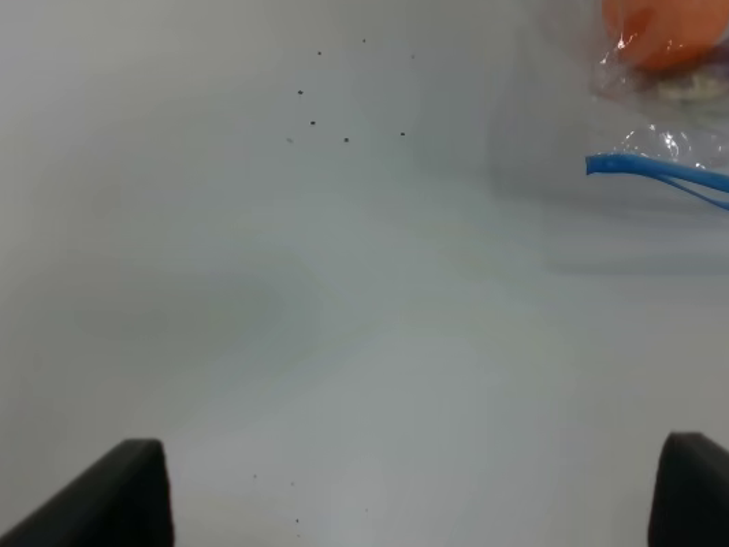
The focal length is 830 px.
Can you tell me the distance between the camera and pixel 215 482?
1.078 feet

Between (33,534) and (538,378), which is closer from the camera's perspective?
(33,534)

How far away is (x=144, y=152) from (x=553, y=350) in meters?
0.220

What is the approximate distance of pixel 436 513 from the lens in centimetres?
32.1

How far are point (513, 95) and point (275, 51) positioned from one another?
12.8cm

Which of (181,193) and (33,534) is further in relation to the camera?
(181,193)

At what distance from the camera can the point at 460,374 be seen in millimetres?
356

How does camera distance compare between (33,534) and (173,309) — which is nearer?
(33,534)

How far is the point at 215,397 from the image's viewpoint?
1.151ft

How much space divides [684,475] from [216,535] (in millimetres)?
241

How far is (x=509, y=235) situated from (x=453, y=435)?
0.355 ft

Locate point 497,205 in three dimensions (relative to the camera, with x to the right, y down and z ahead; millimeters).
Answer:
(65, -33, 406)

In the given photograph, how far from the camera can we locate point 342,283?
1.256 feet

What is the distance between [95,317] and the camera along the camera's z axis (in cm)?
37.3

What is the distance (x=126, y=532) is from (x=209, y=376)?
25.3 cm

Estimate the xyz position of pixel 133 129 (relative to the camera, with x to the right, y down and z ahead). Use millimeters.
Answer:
(-115, -72, 422)

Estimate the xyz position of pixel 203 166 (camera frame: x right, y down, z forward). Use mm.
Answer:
(-79, -53, 413)

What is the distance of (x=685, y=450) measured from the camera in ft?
0.362

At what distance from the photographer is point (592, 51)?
17.69 inches

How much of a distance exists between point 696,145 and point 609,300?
103 millimetres

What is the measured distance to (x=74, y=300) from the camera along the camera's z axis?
1.238 ft
